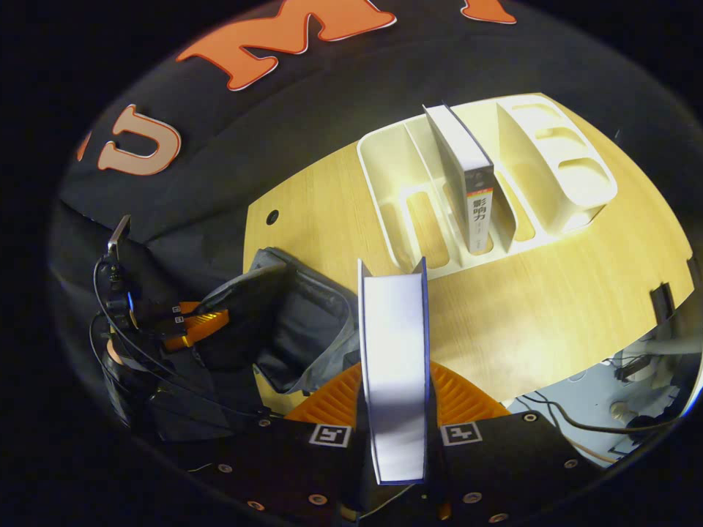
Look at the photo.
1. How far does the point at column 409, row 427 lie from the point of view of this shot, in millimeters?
97 mm
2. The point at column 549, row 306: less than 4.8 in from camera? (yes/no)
No
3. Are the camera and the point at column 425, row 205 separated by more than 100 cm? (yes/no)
No
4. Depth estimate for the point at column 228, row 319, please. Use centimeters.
35.0 cm
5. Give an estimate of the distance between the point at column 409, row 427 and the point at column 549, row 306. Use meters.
0.337 m
